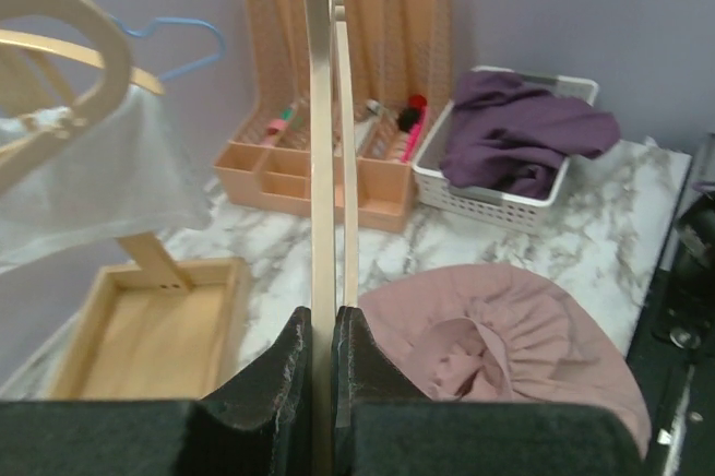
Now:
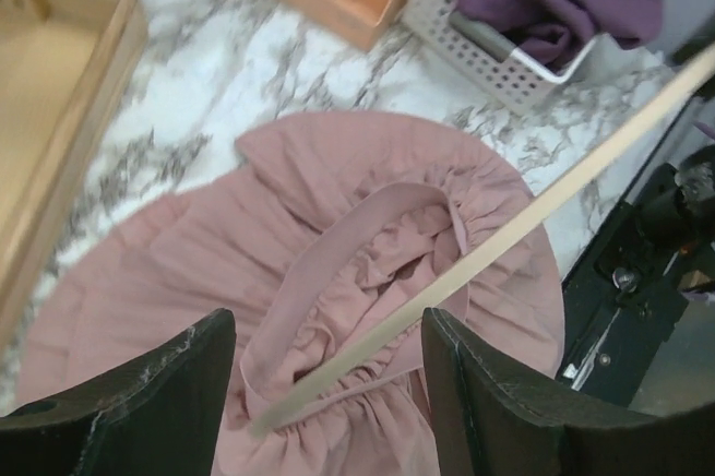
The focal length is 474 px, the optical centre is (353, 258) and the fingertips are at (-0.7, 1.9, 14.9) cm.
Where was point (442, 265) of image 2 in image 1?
[493, 374]
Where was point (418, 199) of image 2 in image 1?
[459, 329]
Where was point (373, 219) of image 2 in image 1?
[431, 355]
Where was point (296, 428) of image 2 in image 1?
out of view
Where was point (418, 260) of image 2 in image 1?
[474, 375]
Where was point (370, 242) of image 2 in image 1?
[434, 373]
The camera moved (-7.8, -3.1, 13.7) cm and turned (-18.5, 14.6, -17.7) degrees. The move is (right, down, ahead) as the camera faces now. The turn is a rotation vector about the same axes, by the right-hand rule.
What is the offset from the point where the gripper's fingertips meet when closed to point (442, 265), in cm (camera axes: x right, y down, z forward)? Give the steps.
Same point in image 1: (493, 374)
Lens distortion: small
Without the rotation = (493, 374) rotated by (18.5, -14.6, 17.7) degrees = (351, 235)
Parallax in x = 351 - 442 = -91 px
Pixels from centre = 351 - 353 = -2 px
Depth = (focal length × move right - pixels from centre × move ahead) / parallax = (474 × (-7.8) - (-2) × 13.7) / (-91) = (-3697.2 - (-27.4)) / (-91) = -3669.8 / (-91) = 40.3 cm
Right of the camera = (x - centre x) × depth / focal length = (442 - 353) × 40.3 / 474 = 7.6 cm
Down from the camera = (y - centre y) × depth / focal length = (265 - 258) × 40.3 / 474 = 0.6 cm
From the fingertips = (right, down, depth) - fingertips = (7.6, 0.6, 40.3) - (-0.7, 1.9, 14.9) = (8.3, -1.3, 25.4) cm
If I closed now, would that point be between the fingertips? no
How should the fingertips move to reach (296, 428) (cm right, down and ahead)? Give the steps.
Same point in image 1: out of view, so can't triangulate
Estimated depth ≈ 32.2 cm
Right of the camera = (x - centre x) × depth / focal length = (296 - 353) × 32.2 / 474 = -3.9 cm
Down from the camera = (y - centre y) × depth / focal length = (428 - 258) × 32.2 / 474 = 11.5 cm
From the fingertips = (right, down, depth) - fingertips = (-3.9, 11.5, 32.2) - (-0.7, 1.9, 14.9) = (-3.2, 9.6, 17.3) cm
If I closed now, would that point be between the fingertips? no
